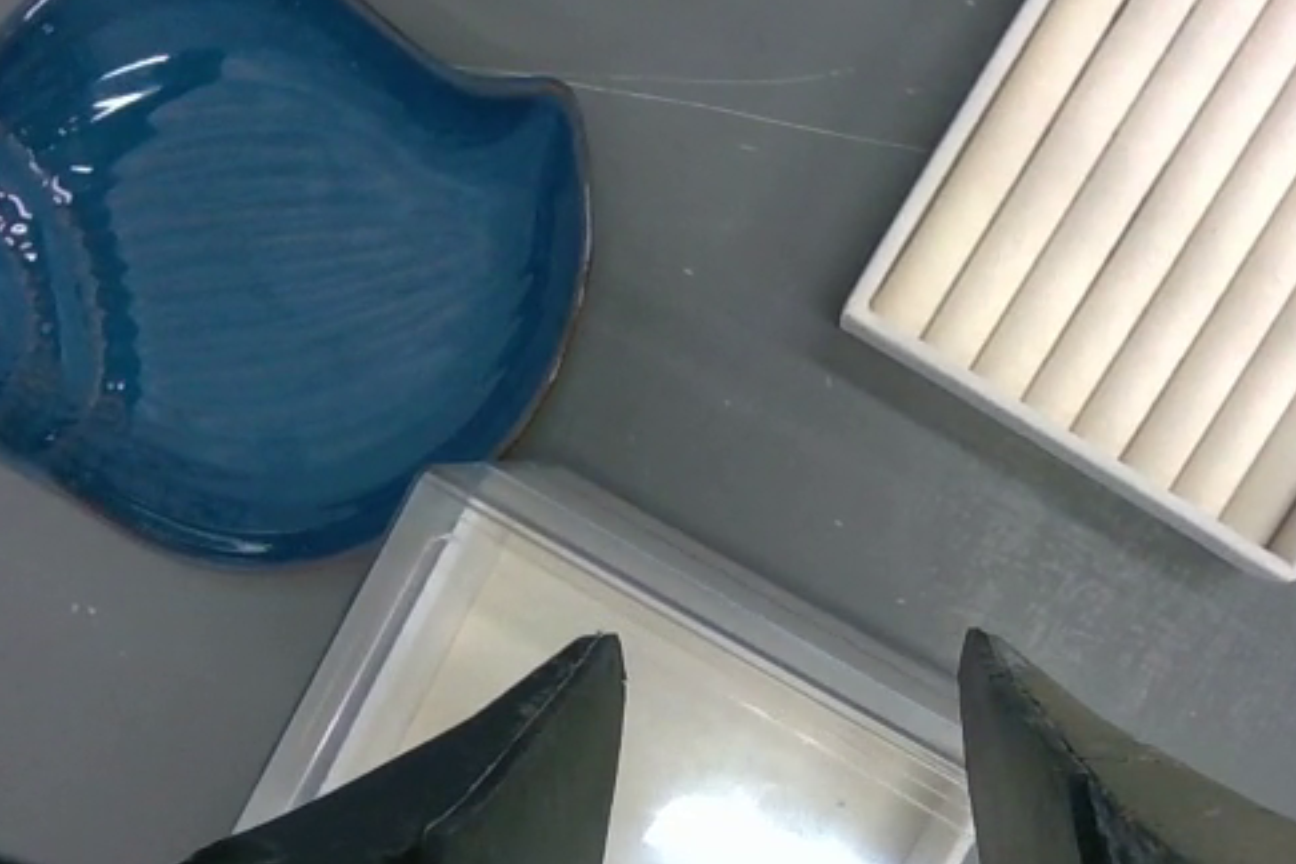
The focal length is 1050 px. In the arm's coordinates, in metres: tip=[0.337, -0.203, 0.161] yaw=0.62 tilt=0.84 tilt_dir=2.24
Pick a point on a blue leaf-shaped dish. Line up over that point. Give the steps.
Blue leaf-shaped dish: pixel (252, 260)
Going straight down, the gripper lands at: (825, 583)
Offset right in the picture ~ -0.154 m
Offset up in the picture ~ 0.089 m
Picture right, in the arm's axes = (cos(yaw), sin(yaw)) = (cos(0.62), sin(0.62)) = (0.814, 0.581)
Picture up, in the arm's axes = (-sin(yaw), cos(yaw)) = (-0.581, 0.814)
Move = offset right * picture right + offset up * picture up = -0.154 * (0.814, 0.581) + 0.089 * (-0.581, 0.814) = (-0.177, -0.017) m
Target = tip + move = (0.337, -0.203) + (-0.177, -0.017) = (0.160, -0.220) m
Distance to move = sqrt((-0.177)**2 + (-0.017)**2) = 0.178 m
Already lined up (within 0.02 m)? 0.178 >= 0.02, so no
